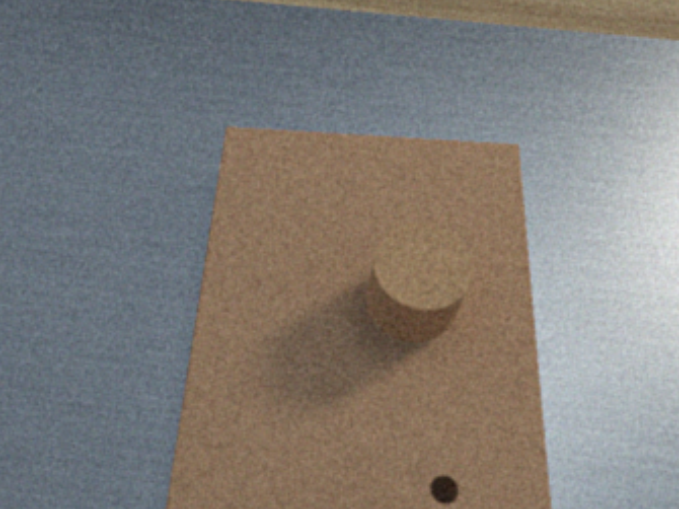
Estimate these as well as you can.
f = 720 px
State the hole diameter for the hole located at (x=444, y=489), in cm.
0.6

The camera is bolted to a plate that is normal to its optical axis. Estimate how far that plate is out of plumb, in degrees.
60

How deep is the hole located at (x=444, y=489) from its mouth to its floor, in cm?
0.7

